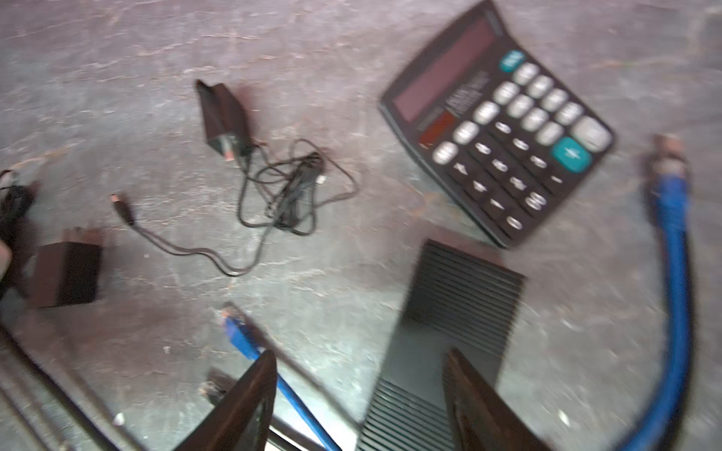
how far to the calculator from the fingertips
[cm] 18.0 cm
